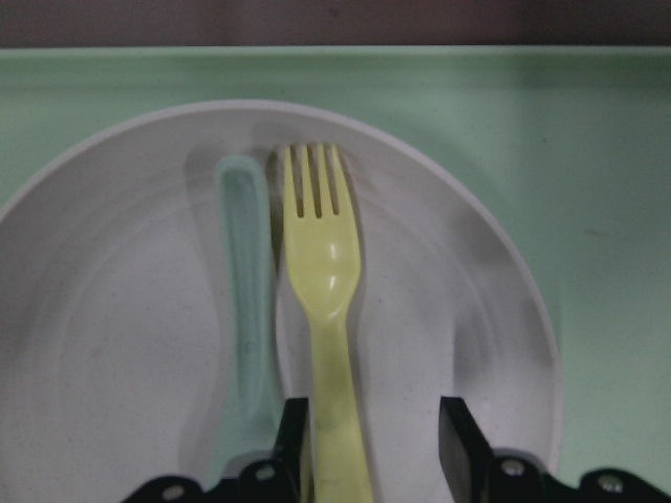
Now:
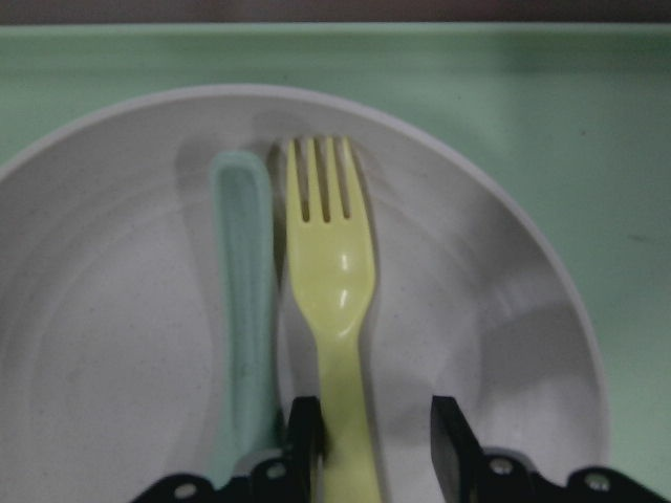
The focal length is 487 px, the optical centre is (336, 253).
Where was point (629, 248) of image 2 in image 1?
[585, 242]
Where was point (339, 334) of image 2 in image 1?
[329, 315]
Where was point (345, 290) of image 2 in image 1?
[334, 277]
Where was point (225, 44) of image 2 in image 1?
[230, 63]
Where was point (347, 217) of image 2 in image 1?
[336, 213]
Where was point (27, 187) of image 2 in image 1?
[61, 187]
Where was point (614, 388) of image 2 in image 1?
[573, 365]
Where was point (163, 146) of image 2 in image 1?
[176, 151]
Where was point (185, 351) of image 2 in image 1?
[194, 331]
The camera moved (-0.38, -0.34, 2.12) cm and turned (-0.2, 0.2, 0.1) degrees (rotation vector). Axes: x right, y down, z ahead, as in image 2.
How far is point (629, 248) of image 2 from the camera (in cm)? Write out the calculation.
Match in image 1: (585, 242)
Lens distortion: small
Without the rotation = (585, 242) rotated by (0.2, -0.2, -0.1) degrees = (583, 240)
Disparity in x = 583 - 629 = -46 px
Pixels from centre = 583 - 336 = 247 px
Depth = (focal length * move right - pixels from centre * move ahead) / disparity = (487 * (-0.38) - 247 * 2.12) / (-46) = (-185.06 - 523.64) / (-46) = -708.7 / (-46) = 15.4 cm
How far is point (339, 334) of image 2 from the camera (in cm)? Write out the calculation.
Match in image 1: (329, 315)
Lens distortion: small
Without the rotation = (329, 315) rotated by (0.2, -0.2, -0.1) degrees = (327, 313)
Disparity in y = 313 - 334 = -21 px
Pixels from centre = 313 - 253 = 60 px
Depth = (focal length * move down - pixels from centre * move ahead) / disparity = (487 * (-0.34) - 60 * 2.12) / (-21) = (-165.58 - 127.2) / (-21) = -292.78 / (-21) = 13.9 cm
